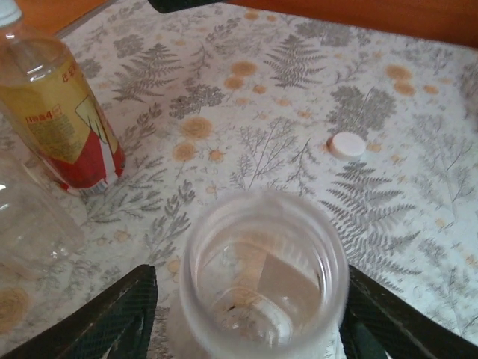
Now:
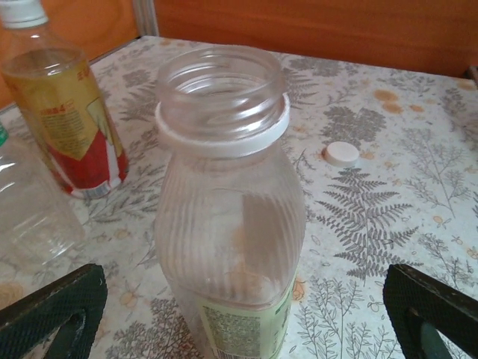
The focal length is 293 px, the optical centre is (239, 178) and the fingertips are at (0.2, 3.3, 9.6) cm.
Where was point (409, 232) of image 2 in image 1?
[410, 237]
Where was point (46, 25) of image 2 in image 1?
[21, 20]
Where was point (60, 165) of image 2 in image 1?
[52, 167]
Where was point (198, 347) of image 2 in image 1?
out of view
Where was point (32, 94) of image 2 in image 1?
[15, 101]
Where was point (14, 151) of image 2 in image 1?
[3, 170]
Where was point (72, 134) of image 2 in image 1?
[62, 139]
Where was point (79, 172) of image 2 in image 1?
[74, 174]
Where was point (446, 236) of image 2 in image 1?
[446, 242]
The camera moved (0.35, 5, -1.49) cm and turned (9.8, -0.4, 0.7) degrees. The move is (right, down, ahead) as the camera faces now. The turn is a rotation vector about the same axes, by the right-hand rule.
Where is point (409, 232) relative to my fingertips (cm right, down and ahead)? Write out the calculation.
Same point in image 1: (410, 237)
Lens distortion: small
Without the rotation = (410, 237) rotated by (-9.8, 0.4, -0.7) degrees = (423, 290)
Parallax in y = 290 - 232 = 58 px
Pixels from centre = 290 - 178 = 112 px
Depth = (focal length · move down - pixels from centre · move ahead) / parallax = (293 · 5 - 112 · (-1.49)) / 58 = (1465 - (-166.88)) / 58 = 1631.88 / 58 = 28.1 cm
Right of the camera ≈ 16.5 cm
Down from the camera ≈ 5.2 cm
From the fingertips = (right, down, depth) - fingertips = (16.5, 5.2, 28.1) - (0.2, 3.3, 9.6) = (16.3, 1.9, 18.5) cm
Would the fingertips close on that exact spot? no
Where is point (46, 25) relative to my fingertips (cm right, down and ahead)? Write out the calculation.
Same point in image 1: (21, 20)
Lens distortion: small
Without the rotation = (21, 20) rotated by (-9.8, 0.4, -0.7) degrees = (38, 83)
Parallax in y = 83 - 25 = 58 px
Pixels from centre = 83 - 178 = -95 px
Depth = (focal length · move down - pixels from centre · move ahead) / parallax = (293 · 5 - (-95) · (-1.49)) / 58 = (1465 - 141.55) / 58 = 1323.45 / 58 = 22.8 cm
Right of the camera ≈ -15.2 cm
Down from the camera ≈ -12.1 cm
From the fingertips = (right, down, depth) - fingertips = (-15.2, -12.1, 22.8) - (0.2, 3.3, 9.6) = (-15.4, -15.4, 13.2) cm
Would the fingertips close on that exact spot? no
